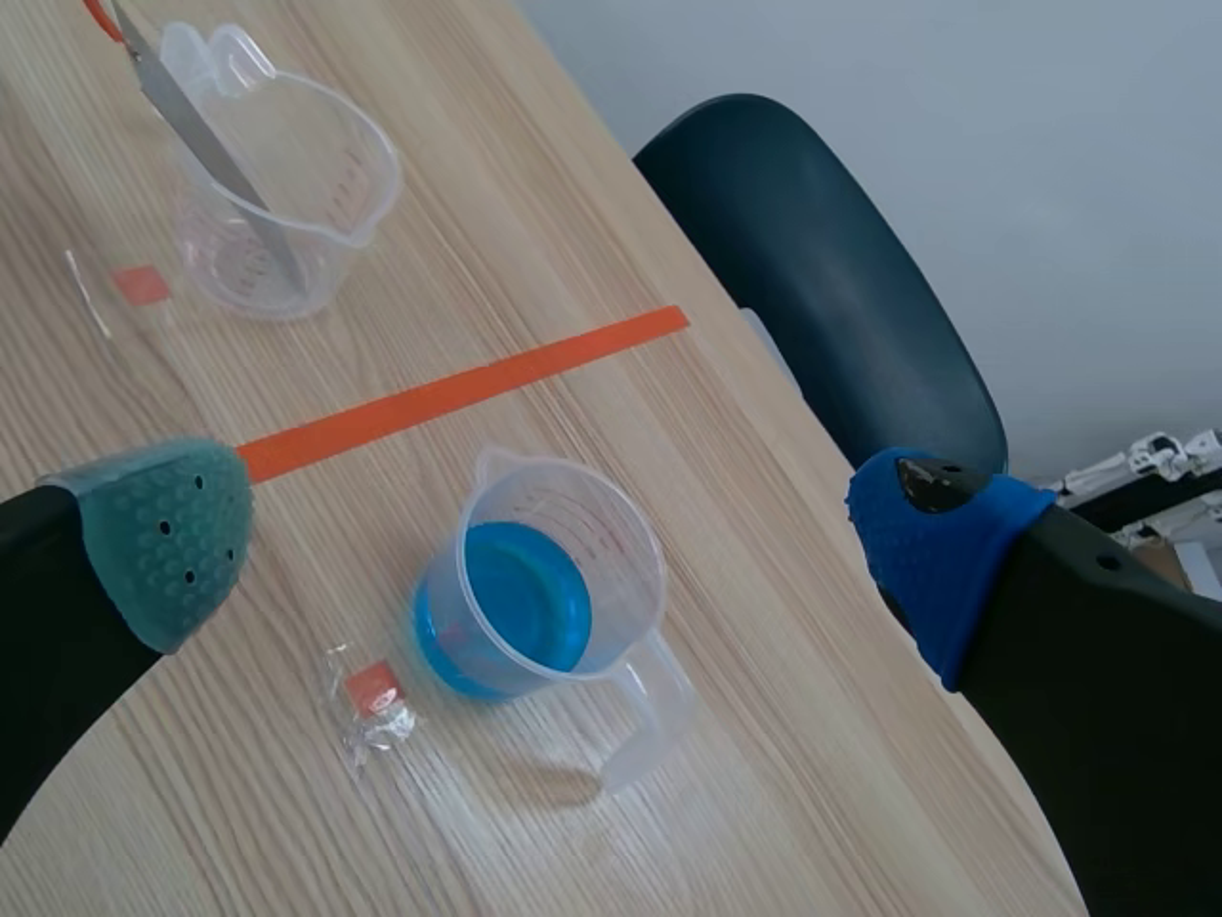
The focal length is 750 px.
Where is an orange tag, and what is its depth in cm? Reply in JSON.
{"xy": [371, 688], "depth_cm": 32.1}
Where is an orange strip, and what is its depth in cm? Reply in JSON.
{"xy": [325, 438], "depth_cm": 36.1}
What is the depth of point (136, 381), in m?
0.33
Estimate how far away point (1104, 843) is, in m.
0.07
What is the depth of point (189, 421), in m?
0.33
